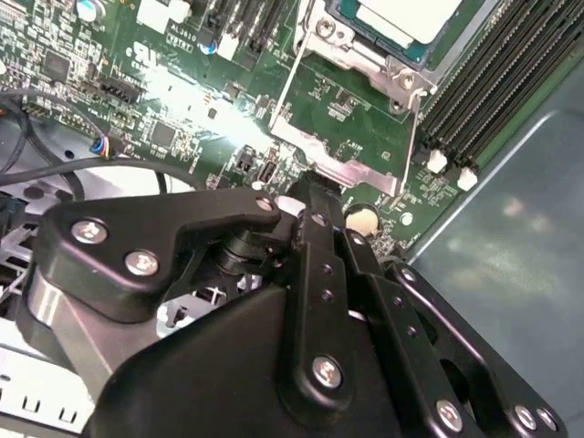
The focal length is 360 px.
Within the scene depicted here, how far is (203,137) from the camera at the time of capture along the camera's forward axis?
19.5 cm

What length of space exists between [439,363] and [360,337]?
0.018m

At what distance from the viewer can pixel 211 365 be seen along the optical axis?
0.199ft

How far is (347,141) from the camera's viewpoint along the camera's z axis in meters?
0.194

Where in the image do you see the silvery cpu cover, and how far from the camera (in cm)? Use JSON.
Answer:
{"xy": [351, 50], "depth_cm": 16.6}

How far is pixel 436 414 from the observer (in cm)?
6.4

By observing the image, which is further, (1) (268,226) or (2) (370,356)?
(1) (268,226)

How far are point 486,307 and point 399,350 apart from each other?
142 mm

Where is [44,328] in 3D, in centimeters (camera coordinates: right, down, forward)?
(-5.0, 2.3, 7.3)

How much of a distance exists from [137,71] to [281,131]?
7.7 centimetres

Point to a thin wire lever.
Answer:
(290, 77)

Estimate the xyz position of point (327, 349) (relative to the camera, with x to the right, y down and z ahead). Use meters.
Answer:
(0.007, 0.025, 0.067)

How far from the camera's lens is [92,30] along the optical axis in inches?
6.63

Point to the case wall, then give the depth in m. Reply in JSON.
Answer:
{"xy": [511, 265], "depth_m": 0.177}

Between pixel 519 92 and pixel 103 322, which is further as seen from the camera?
pixel 519 92

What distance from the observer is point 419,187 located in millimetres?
208

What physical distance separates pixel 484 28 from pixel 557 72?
0.045 metres

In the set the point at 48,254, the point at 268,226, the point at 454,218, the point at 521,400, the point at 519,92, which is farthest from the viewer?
the point at 454,218

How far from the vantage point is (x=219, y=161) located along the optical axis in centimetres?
20.2

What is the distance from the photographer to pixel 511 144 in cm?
18.8
